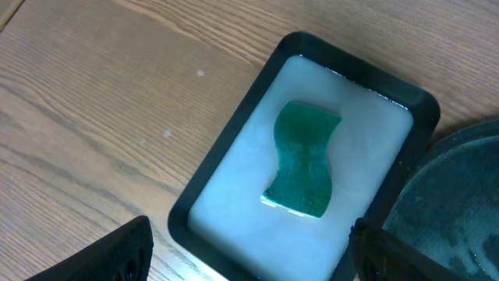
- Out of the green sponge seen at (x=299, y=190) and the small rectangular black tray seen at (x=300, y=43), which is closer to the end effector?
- The green sponge.
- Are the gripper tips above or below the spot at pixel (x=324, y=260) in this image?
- Above.
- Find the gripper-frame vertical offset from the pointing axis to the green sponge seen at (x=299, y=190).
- Down 8.9 cm.
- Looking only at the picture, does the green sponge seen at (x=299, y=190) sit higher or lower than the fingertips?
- Higher.
